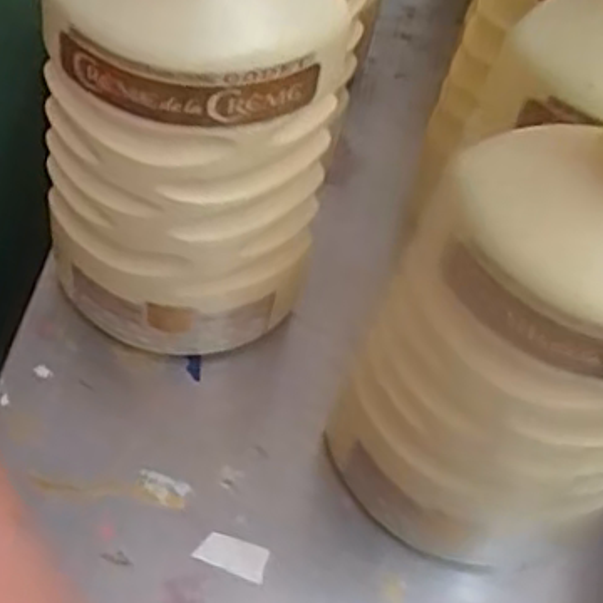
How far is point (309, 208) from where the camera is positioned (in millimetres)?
403

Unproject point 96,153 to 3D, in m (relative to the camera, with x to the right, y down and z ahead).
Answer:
(-0.073, -0.053, 0.344)

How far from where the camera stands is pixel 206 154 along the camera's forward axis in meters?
0.332

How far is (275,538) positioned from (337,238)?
0.160 metres

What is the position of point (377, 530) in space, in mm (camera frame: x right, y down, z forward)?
(30, 94, 404)

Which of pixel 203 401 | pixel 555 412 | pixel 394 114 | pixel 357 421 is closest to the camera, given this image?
pixel 555 412

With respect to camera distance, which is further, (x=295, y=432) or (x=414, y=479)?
(x=295, y=432)

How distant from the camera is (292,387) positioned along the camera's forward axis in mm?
439

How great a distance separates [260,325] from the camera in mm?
440

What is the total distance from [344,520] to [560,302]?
168 mm

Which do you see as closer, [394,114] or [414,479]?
[414,479]

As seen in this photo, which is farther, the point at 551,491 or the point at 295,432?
the point at 295,432

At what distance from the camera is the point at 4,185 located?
0.598 meters

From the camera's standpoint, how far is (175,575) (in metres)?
0.382

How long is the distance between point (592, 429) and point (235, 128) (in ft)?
0.482

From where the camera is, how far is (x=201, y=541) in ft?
1.283

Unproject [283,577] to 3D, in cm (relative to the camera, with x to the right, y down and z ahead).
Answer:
(-0.7, 11.1, 39.0)

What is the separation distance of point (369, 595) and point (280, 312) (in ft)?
0.423

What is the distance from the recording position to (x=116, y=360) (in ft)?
1.433

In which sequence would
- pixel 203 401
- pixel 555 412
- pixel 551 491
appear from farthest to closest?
pixel 203 401 > pixel 551 491 > pixel 555 412

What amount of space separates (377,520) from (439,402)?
0.284 ft

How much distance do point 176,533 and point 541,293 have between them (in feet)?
0.625

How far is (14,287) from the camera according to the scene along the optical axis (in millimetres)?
597
